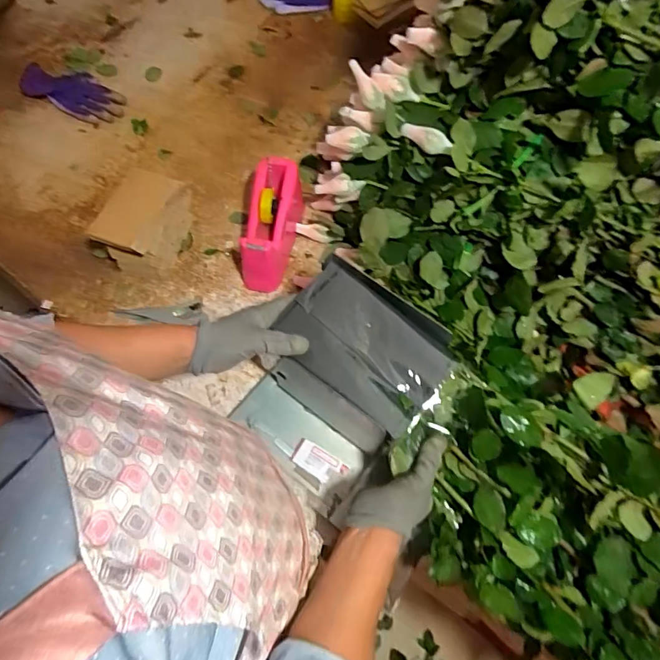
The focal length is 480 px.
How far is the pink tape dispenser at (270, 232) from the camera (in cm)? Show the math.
Opposite edges: (284, 158), (258, 292)
Actual size ≈ 22.5 cm
Size in the image = √((284 − 258)² + (292 − 158)²) = 136 px
Distance from the camera = focal length × actual size / size in the image = 480 × 22.5 / 136 = 79.4 cm
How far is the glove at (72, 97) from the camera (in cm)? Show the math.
Opposite edges: (23, 70), (122, 114)
Actual size ≈ 21.3 cm
Size in the image = √((122 − 23)² + (114 − 70)²) = 108 px
Distance from the camera = focal length × actual size / size in the image = 480 × 21.3 / 108 = 94.7 cm
